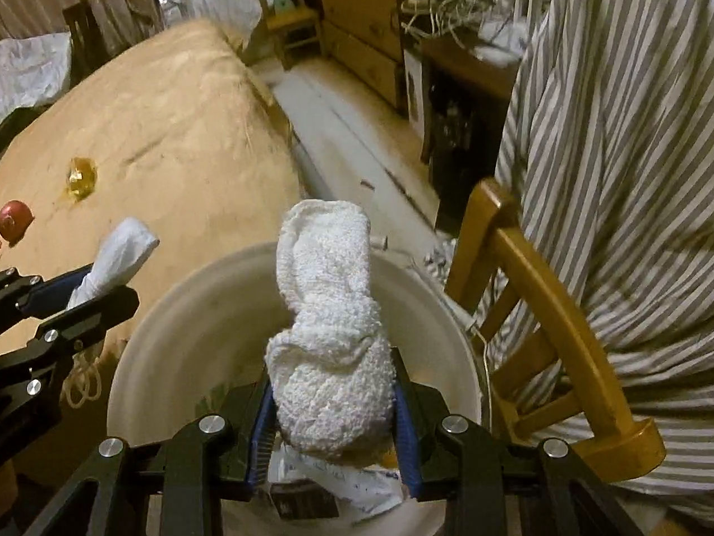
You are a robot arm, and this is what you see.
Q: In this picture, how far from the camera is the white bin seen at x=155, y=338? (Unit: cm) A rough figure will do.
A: Depth: 25 cm.
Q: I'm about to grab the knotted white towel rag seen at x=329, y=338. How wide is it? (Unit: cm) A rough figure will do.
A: I'd put it at 4 cm.
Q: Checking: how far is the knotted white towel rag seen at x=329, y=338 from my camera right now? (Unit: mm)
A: Somewhere near 97 mm.
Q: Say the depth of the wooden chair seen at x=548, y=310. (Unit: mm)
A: 229 mm, roughly.
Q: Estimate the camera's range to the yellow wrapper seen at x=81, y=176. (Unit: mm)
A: 430 mm, roughly.
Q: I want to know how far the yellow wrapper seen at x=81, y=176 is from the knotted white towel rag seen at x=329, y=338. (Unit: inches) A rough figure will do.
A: I'd say 22 in.
